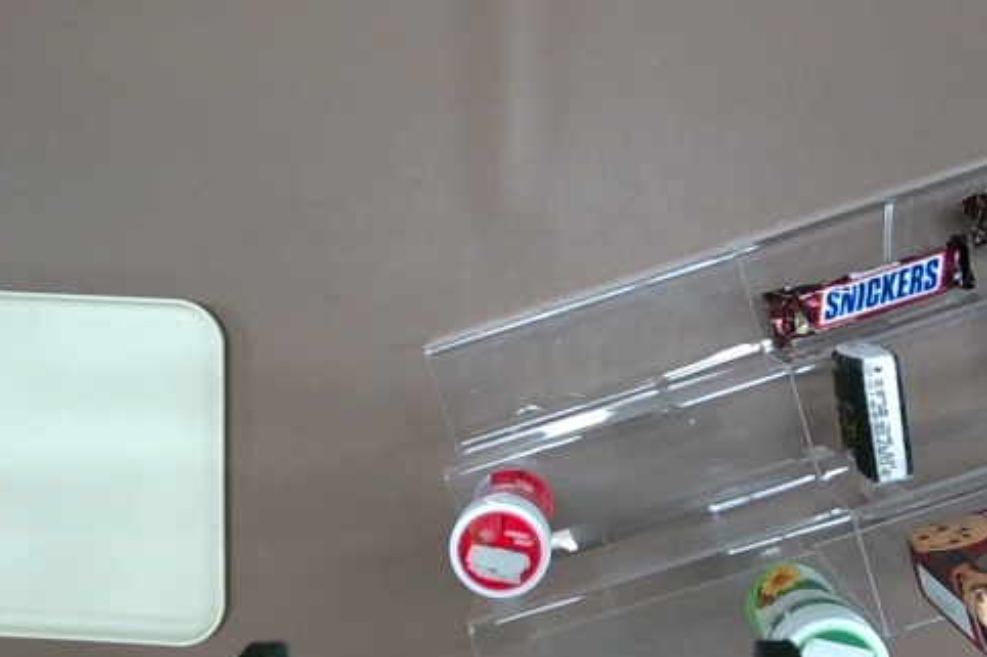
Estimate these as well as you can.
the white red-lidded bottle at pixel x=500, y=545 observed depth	42.5 cm
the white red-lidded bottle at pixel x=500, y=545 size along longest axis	7.2 cm
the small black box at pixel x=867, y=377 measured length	7.9 cm
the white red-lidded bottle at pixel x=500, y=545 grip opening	5.1 cm
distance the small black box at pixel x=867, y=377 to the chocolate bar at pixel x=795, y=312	8.1 cm
